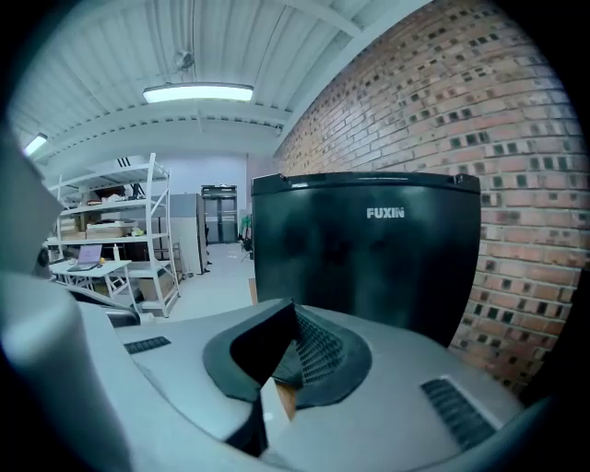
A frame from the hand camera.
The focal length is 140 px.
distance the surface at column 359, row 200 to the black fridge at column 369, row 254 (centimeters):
7.9
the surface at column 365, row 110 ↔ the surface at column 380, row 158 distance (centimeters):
37.9
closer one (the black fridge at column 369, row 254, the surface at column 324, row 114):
black fridge at column 369, row 254
